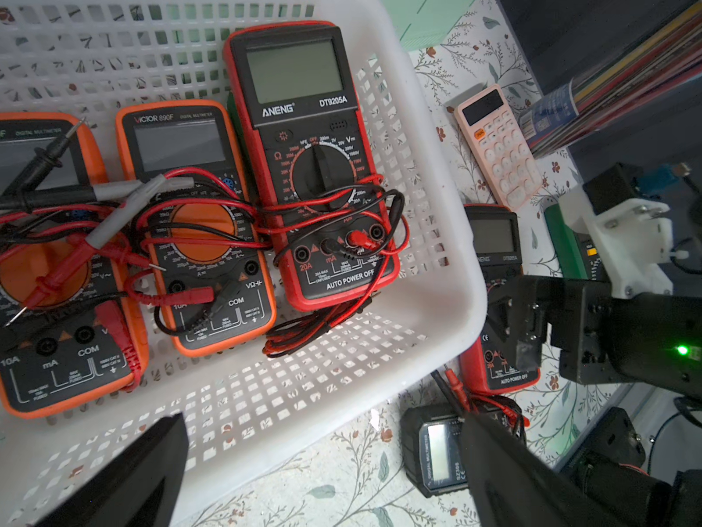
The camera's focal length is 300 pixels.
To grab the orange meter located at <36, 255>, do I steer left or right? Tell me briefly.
The orange meter located at <36, 255>? left.
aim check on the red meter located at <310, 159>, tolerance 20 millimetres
no
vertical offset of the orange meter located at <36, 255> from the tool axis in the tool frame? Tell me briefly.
That's 14 millimetres up, gripper frame.
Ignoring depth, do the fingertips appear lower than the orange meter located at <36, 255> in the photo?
Yes.
